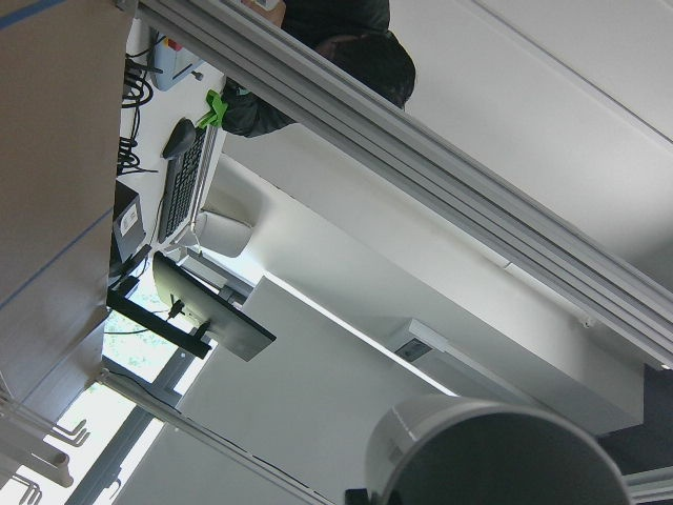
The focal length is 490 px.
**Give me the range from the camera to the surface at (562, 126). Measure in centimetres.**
About 234.8 centimetres.

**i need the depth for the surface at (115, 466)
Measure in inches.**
About 95.4 inches.

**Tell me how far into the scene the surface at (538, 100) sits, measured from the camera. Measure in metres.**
About 2.303 metres.

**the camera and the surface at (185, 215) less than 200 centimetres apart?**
Yep.

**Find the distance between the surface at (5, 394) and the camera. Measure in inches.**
About 31.2 inches.

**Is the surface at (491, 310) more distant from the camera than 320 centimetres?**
Nope.

